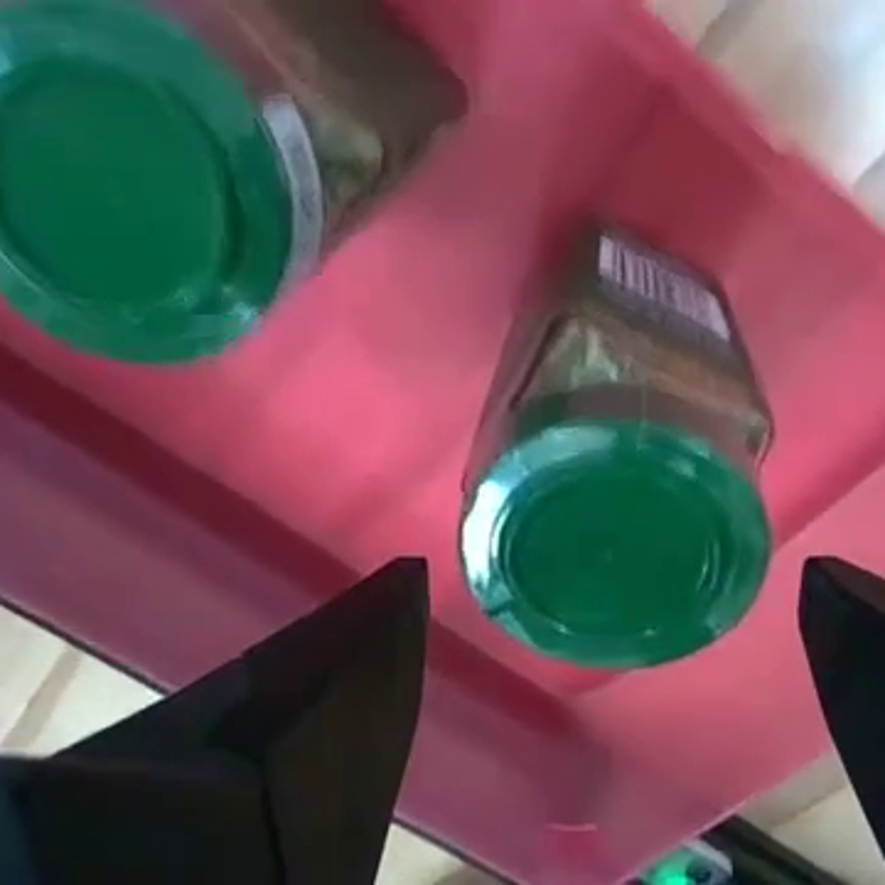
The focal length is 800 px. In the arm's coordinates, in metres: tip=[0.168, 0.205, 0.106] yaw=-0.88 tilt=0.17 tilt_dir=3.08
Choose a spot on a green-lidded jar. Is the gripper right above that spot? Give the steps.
Green-lidded jar: pixel (618, 542)
Where the gripper would land: (619, 577)
Error right in the picture ≈ -0.001 m
Error up in the picture ≈ 0.006 m
Picture right, in the arm's axes = (cos(yaw), sin(yaw)) = (cos(-0.88), sin(-0.88)) = (0.637, -0.771)
Picture up, in the arm's axes = (-sin(yaw), cos(yaw)) = (0.771, 0.637)
Move = error right × picture right + error up × picture up = -0.001 × (0.637, -0.771) + 0.006 × (0.771, 0.637) = (0.004, 0.005) m
Target = tip + move = (0.168, 0.205) + (0.004, 0.005) = (0.172, 0.210) m
Length of the move = √(0.004² + 0.005²) = 0.006 m
Lined up (within 0.02 m)? 0.006 < 0.02, so yes
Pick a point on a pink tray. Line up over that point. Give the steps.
Pink tray: pixel (158, 502)
Where the gripper would land: (619, 577)
Error right in the picture ≈ -0.136 m
Error up in the picture ≈ -0.053 m (as if seen from straight overhead; perspective puts the point's pixel above the landing spot)
Picture right, in the arm's axes = (cos(yaw), sin(yaw)) = (cos(-0.88), sin(-0.88)) = (0.637, -0.771)
Picture up, in the arm's axes = (-sin(yaw), cos(yaw)) = (0.771, 0.637)
Move = error right × picture right + error up × picture up = -0.136 × (0.637, -0.771) + (-0.053) × (0.771, 0.637) = (-0.127, 0.071) m
Target = tip + move = (0.168, 0.205) + (-0.127, 0.071) = (0.041, 0.276) m
Length of the move = √((-0.127)² + 0.071²) = 0.145 m
Lined up to begin with (within 0.02 m)? 0.145 ≥ 0.02, so no
